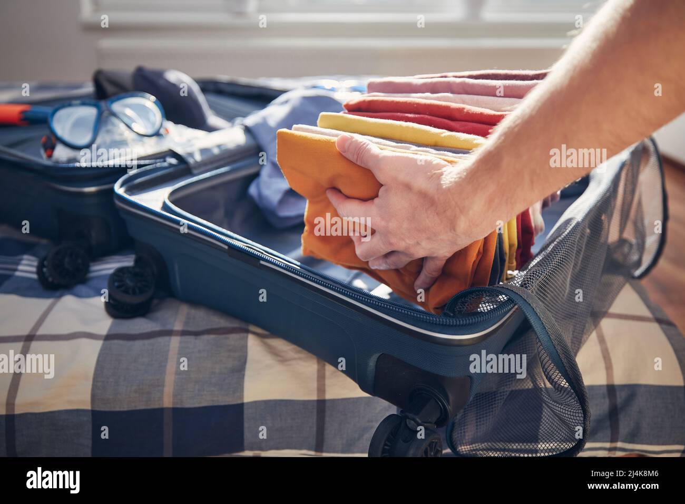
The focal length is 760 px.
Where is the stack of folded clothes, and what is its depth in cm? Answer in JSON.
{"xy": [417, 134], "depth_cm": 83.4}
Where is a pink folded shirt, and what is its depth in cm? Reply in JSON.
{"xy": [452, 86], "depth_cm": 89.9}
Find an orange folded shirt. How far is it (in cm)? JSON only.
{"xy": [361, 183], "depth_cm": 81.5}
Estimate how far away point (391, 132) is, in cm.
84.3
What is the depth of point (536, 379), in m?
0.790
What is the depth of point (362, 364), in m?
0.802
